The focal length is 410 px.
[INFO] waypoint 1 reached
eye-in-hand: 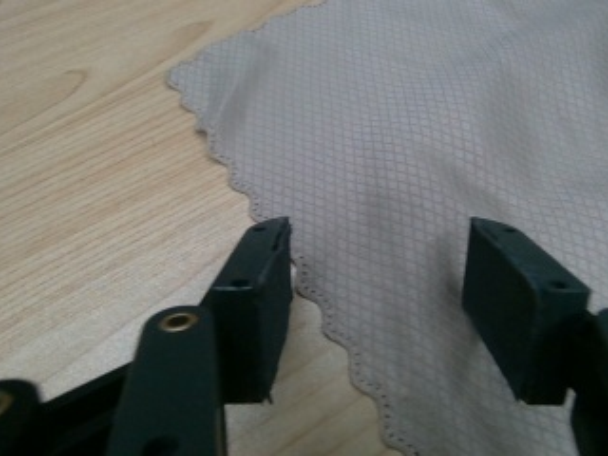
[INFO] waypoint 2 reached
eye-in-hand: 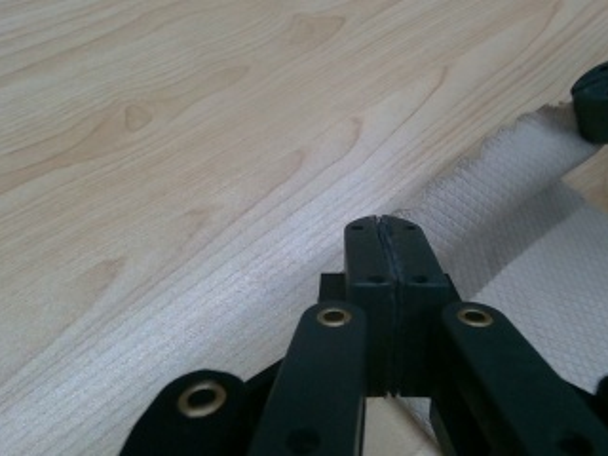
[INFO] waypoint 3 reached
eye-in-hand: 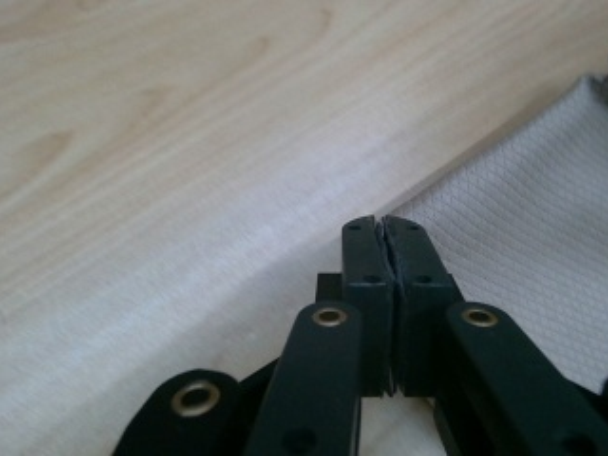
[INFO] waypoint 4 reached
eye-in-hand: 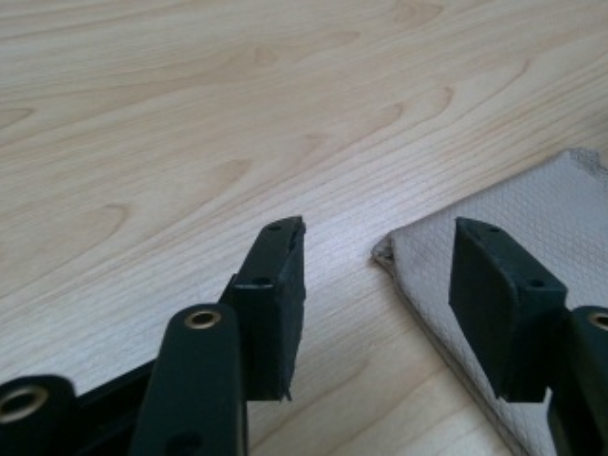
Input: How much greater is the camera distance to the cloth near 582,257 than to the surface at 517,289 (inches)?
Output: 3.7 inches
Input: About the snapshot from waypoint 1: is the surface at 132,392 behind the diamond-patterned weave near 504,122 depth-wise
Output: no
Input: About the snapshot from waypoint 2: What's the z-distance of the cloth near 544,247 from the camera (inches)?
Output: 6.3 inches
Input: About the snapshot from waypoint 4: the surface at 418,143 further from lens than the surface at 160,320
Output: yes
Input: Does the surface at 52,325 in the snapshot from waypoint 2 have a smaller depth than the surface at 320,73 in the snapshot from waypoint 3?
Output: yes
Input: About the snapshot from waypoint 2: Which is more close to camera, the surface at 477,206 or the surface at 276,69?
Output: the surface at 477,206
